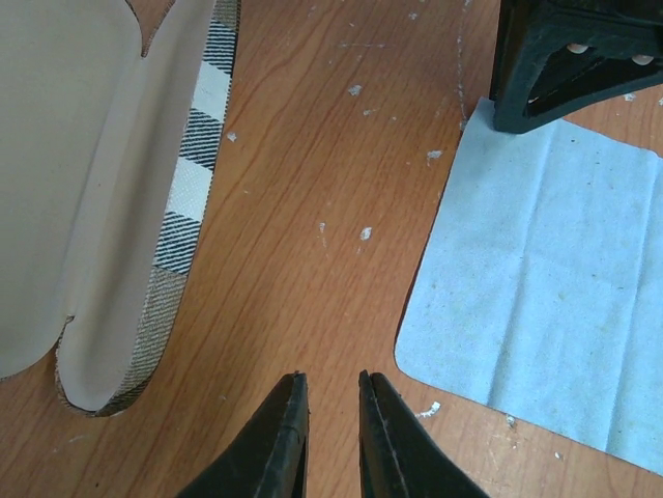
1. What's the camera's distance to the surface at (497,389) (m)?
approximately 0.156 metres
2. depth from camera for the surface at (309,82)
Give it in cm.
approximately 18.3 centimetres
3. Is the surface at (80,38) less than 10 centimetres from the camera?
nope
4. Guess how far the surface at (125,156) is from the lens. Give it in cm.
approximately 16.8 centimetres
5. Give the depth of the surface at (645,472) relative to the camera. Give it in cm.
approximately 15.2 centimetres
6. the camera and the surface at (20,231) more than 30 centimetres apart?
nope
